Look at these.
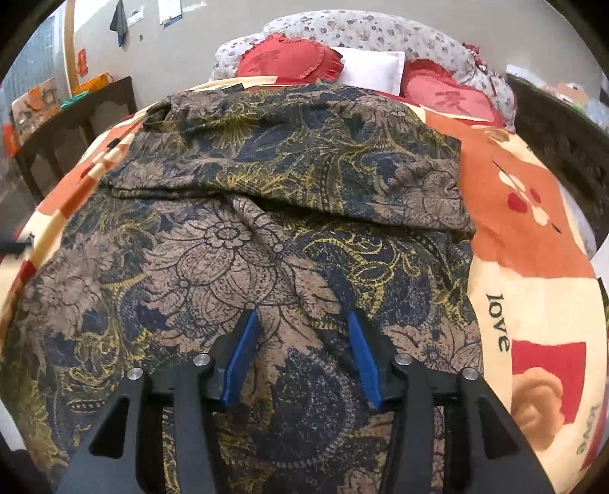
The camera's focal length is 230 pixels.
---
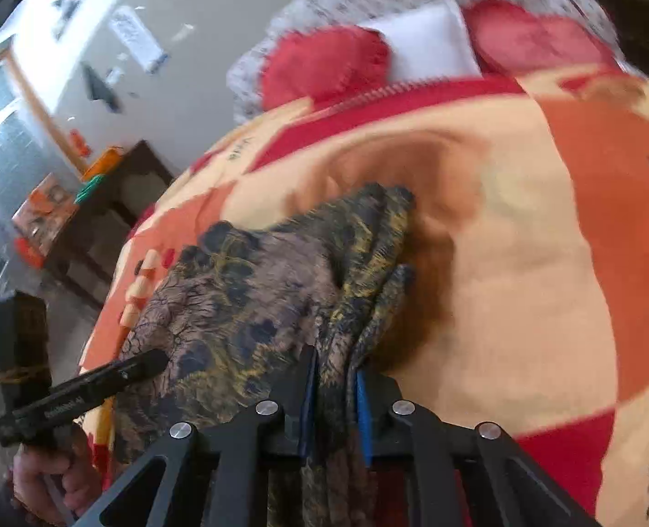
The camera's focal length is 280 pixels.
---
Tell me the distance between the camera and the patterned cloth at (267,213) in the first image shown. Approx. 16.2 cm.
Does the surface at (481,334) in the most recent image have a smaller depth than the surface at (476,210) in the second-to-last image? Yep.
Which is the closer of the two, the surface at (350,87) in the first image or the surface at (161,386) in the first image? The surface at (161,386) in the first image.
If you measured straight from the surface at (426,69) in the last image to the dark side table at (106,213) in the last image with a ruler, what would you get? Approx. 254.0 cm.
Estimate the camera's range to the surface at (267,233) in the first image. Approx. 14.7 cm.
